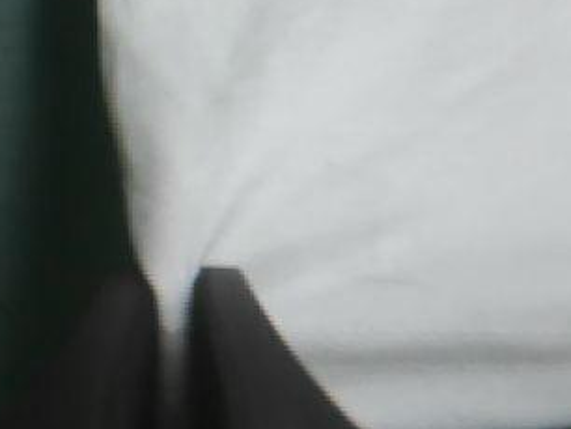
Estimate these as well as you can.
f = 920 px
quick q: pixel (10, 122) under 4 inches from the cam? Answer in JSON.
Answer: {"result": false}
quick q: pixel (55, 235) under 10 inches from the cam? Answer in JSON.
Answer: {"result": true}
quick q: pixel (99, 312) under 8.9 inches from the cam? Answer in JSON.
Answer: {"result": true}
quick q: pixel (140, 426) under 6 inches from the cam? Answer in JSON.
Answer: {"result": true}
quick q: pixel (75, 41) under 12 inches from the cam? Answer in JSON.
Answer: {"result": true}
